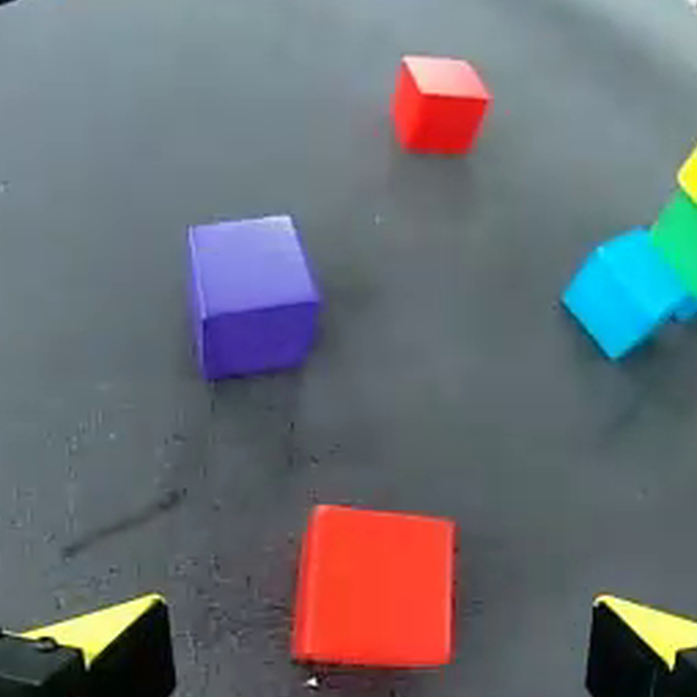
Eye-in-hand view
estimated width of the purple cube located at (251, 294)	1.2 inches
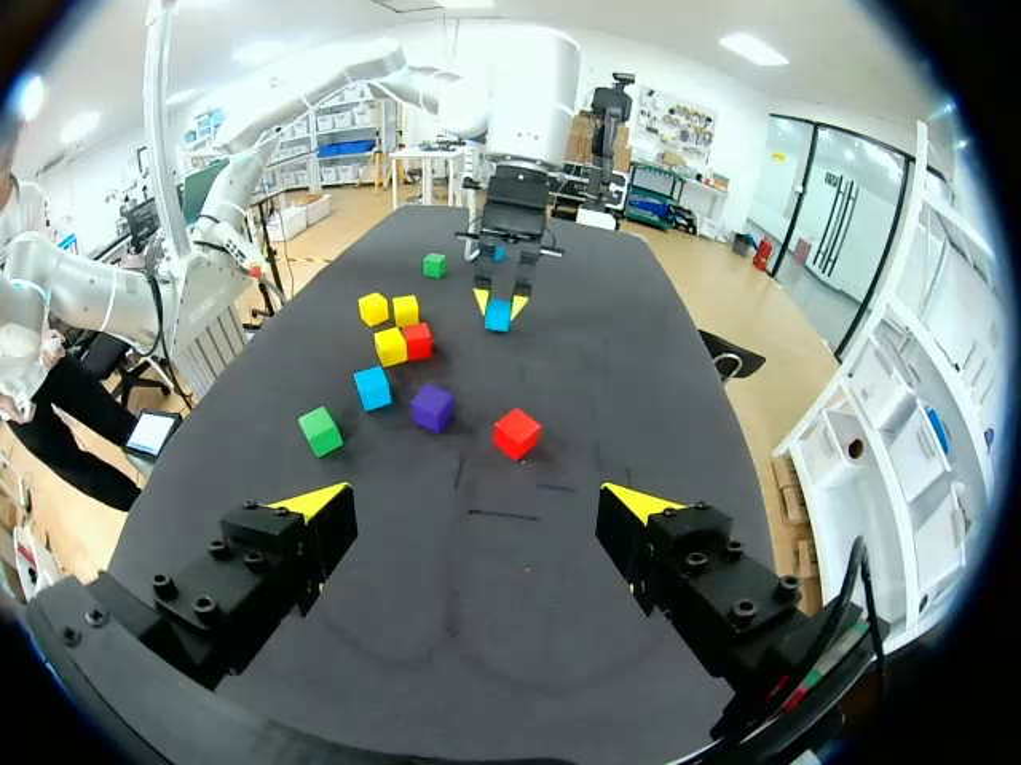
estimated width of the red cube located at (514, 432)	1.7 inches
